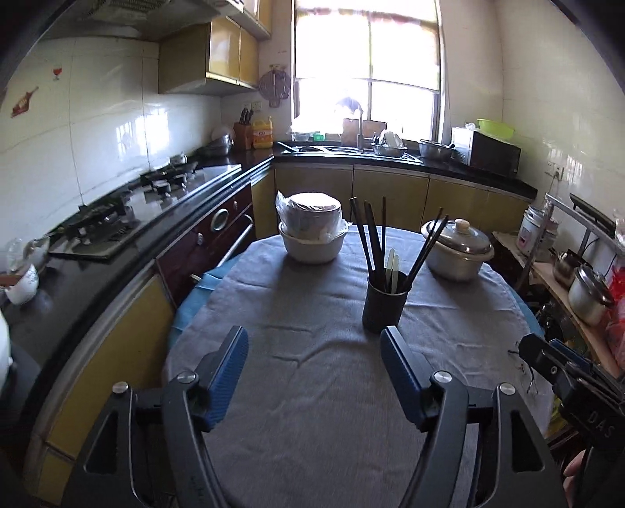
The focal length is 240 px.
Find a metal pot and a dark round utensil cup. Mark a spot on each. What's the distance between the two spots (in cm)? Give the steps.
Metal pot: pixel (456, 258), depth: about 51.4 cm
Dark round utensil cup: pixel (383, 309), depth: about 40.2 cm
Gap across the image: about 25.1 cm
Depth gap = 51.4 - 40.2 = 11.2 cm
Straight-line distance = sqrt(gap across the image^2 + depth gap^2) = sqrt(25.1^2 + 11.2^2) = 27.5 cm
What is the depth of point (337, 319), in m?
0.474
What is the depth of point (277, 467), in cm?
23.7
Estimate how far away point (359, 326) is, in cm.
45.7
